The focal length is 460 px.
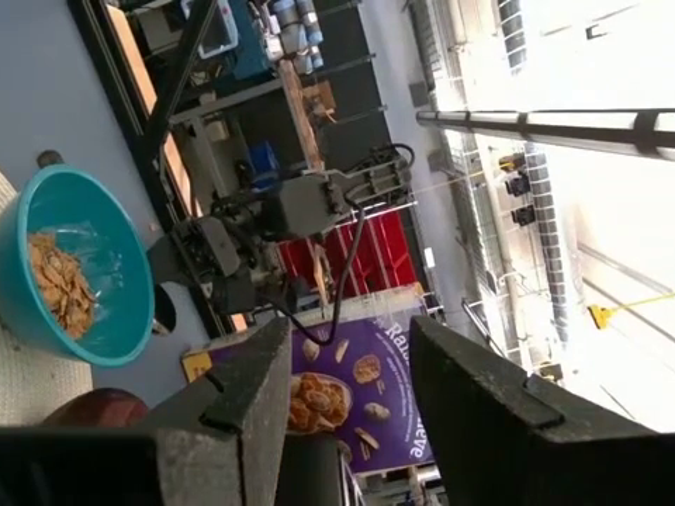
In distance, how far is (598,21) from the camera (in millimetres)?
3089

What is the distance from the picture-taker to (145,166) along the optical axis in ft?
1.911

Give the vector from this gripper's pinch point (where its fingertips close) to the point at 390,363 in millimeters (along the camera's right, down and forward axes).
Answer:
(57, 107, 416)

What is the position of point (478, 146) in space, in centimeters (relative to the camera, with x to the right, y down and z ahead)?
(135.5, -102.6, 449.4)

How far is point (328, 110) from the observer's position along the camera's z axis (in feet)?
10.351

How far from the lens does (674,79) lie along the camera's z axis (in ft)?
8.843

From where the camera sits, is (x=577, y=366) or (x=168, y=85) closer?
(x=168, y=85)

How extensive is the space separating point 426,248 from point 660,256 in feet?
6.445

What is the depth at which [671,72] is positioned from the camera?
270.5 centimetres

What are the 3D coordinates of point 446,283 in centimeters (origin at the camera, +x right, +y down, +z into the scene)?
(111.2, 31.3, 477.4)

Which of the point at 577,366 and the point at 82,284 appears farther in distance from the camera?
the point at 577,366

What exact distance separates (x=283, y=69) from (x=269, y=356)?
2.811 metres

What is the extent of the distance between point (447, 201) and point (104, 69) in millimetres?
4343

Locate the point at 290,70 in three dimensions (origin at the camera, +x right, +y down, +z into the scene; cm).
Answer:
(-28.4, -108.4, 268.7)

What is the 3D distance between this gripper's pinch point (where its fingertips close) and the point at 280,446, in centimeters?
3.2

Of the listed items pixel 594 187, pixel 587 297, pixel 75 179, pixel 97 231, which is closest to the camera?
pixel 75 179

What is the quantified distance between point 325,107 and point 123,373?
9.647ft

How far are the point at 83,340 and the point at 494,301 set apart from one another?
4.620m

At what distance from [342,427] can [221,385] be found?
0.514m

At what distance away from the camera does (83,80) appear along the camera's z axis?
50.7cm

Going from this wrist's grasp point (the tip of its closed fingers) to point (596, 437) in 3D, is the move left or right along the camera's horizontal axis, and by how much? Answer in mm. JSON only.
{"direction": "right", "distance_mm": 25}

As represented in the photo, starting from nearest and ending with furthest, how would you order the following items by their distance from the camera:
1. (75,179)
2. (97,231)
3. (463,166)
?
(75,179), (97,231), (463,166)

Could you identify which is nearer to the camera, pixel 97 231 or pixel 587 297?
pixel 97 231

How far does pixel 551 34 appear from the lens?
3.513m

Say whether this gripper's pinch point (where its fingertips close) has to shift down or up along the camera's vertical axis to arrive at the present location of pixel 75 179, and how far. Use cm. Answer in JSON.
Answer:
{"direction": "up", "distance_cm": 7.5}

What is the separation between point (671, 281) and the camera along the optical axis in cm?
317.9

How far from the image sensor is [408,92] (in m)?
4.524
